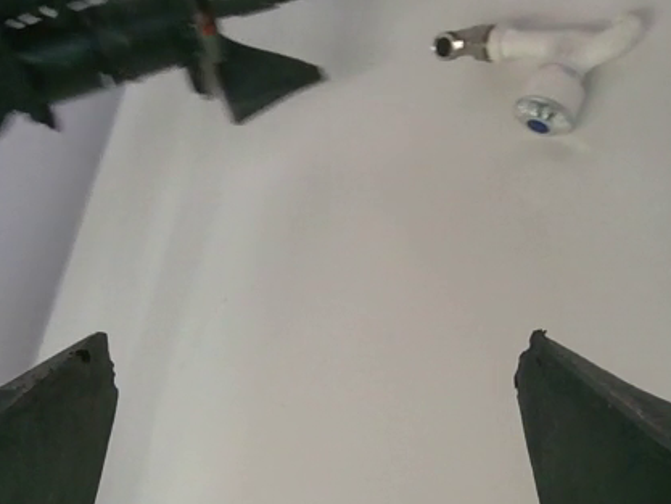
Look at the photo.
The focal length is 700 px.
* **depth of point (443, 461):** 16 inches.
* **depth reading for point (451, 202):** 19 inches.
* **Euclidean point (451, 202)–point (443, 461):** 7 inches.
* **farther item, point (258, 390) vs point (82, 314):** Point (82, 314).
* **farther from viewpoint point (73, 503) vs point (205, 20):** Point (205, 20).
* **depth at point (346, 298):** 21 inches.
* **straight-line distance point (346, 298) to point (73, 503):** 16 inches.
